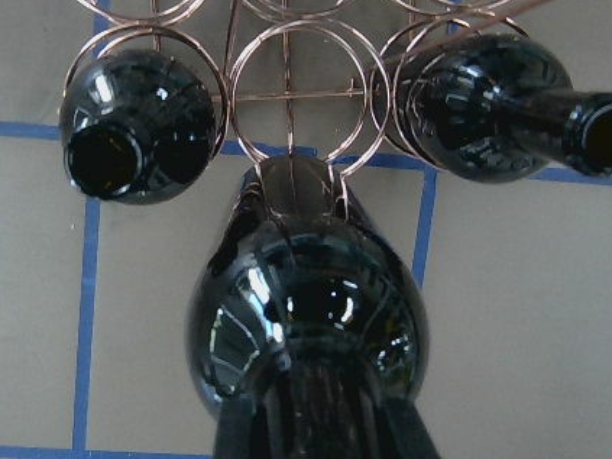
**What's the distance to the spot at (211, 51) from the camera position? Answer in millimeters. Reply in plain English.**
From the viewpoint of this photo, the spot at (211, 51) is 447 millimetres away.

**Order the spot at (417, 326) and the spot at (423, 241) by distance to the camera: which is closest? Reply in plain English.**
Of the spot at (417, 326) and the spot at (423, 241), the lower depth value goes to the spot at (417, 326).

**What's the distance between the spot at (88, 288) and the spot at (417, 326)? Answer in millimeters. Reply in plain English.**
From the spot at (88, 288) to the spot at (417, 326) it is 339 millimetres.

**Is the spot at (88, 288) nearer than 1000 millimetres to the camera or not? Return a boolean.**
True

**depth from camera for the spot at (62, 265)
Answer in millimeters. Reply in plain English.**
Seen from the camera, the spot at (62, 265) lies at a depth of 468 millimetres.

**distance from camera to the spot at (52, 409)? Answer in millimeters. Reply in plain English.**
Relative to the camera, the spot at (52, 409) sits at a depth of 492 millimetres.

